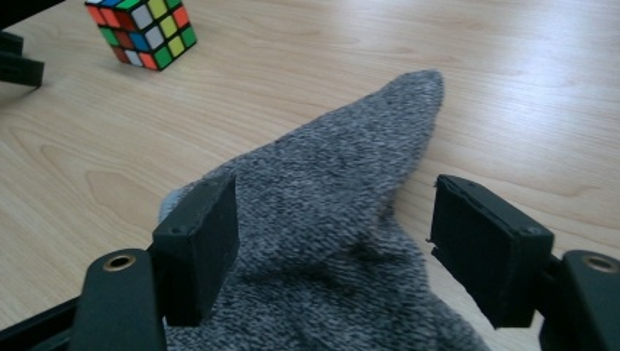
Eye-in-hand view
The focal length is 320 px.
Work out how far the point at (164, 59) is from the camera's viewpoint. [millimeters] I'd say 291 mm.
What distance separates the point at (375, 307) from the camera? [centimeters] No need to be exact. 11 cm.
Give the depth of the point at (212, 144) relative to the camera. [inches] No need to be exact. It's about 9 in away.
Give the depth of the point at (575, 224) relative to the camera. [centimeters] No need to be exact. That's 16 cm.
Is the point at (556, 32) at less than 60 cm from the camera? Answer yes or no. yes
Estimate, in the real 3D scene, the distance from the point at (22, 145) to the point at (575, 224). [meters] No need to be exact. ~0.37 m
